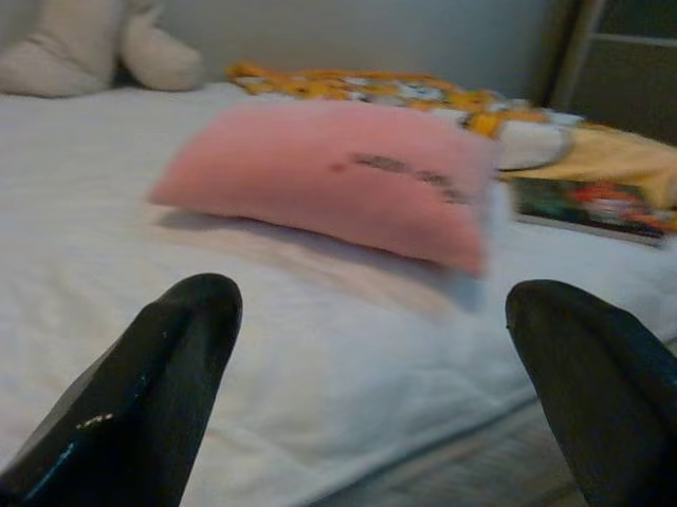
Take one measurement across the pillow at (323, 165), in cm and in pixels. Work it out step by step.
Actual span ~ 33.9 cm
Edges: (195, 137), (486, 202)
Span in the image = sqrt((486 - 195)**2 + (202 - 137)**2) = 298 px
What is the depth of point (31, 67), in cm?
93.4
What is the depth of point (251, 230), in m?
0.515
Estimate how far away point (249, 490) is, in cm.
30.1
